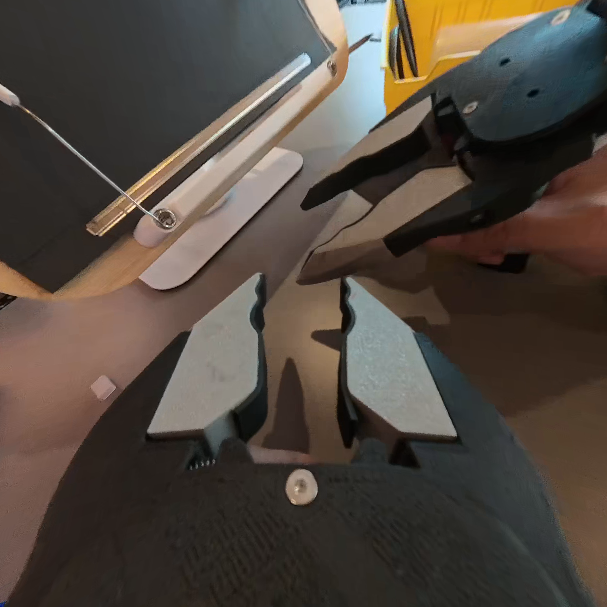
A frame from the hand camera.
the surface at (109, 306) depth estimate = 0.252m
range the surface at (535, 175) to the surface at (575, 338) = 0.129m
depth of the surface at (575, 338) = 0.162m
depth to the surface at (52, 204) = 0.133m
